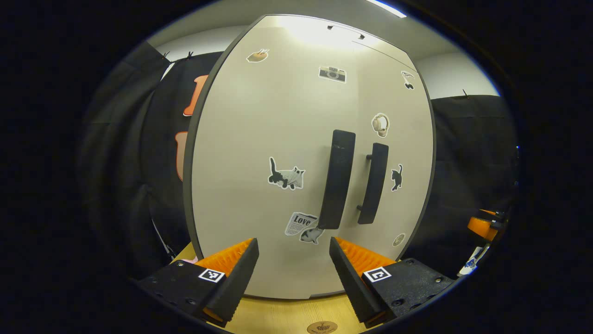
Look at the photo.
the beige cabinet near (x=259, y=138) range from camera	19.5 cm
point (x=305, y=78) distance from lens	19.5 cm
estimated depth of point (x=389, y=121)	22.2 cm
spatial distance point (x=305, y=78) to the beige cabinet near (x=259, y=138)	13.3 cm
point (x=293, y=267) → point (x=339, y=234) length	11.7 cm
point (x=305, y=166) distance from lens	20.8 cm
